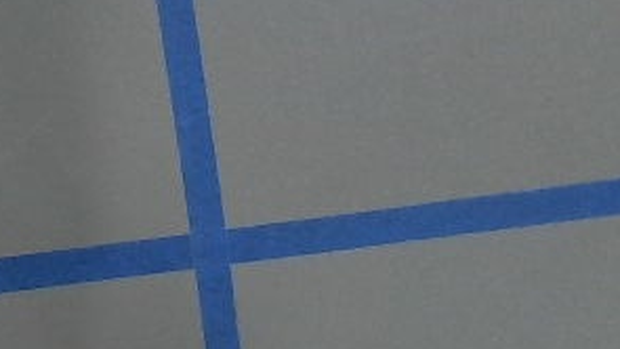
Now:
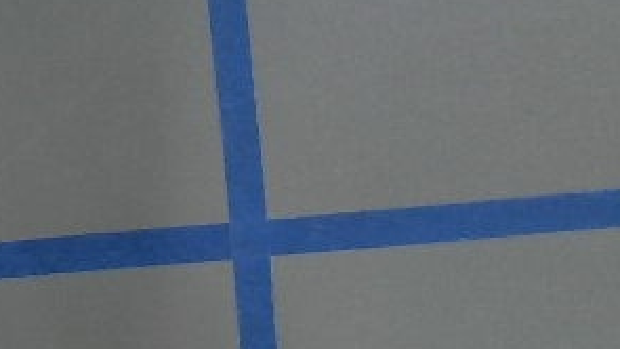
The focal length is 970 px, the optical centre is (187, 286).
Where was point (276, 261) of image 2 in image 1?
[236, 269]
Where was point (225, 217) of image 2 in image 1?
[186, 229]
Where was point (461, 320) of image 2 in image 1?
[412, 316]
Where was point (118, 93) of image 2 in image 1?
[78, 115]
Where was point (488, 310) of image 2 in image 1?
[437, 305]
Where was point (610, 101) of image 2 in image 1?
[543, 105]
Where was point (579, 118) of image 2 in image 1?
[514, 122]
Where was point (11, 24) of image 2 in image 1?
out of view
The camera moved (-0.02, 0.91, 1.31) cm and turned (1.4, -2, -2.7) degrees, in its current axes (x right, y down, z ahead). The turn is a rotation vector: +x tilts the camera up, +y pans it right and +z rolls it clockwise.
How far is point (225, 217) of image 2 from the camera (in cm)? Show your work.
In image 1: (186, 229)
Lens distortion: small
With the camera's turn undone = (186, 229) rotated by (-1.4, 2, 2.7) degrees = (222, 254)
Disparity in y = 254 - 217 = 37 px
Pixels from centre = 254 - 286 = -32 px
Depth = (focal length * move down - pixels from centre * move ahead) / disparity = (970 * 0.91 - (-32) * 1.31) / 37 = (882.7 - (-41.92)) / 37 = 924.62 / 37 = 25.0 cm
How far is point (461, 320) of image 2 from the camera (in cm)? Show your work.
In image 1: (412, 316)
Lens distortion: small
With the camera's turn undone = (412, 316) rotated by (-1.4, 2, 2.7) degrees = (446, 352)
Disparity in y = 352 - 320 = 32 px
Pixels from centre = 352 - 286 = 66 px
Depth = (focal length * move down - pixels from centre * move ahead) / disparity = (970 * 0.91 - 66 * 1.31) / 32 = (882.7 - 86.46) / 32 = 796.24 / 32 = 24.9 cm
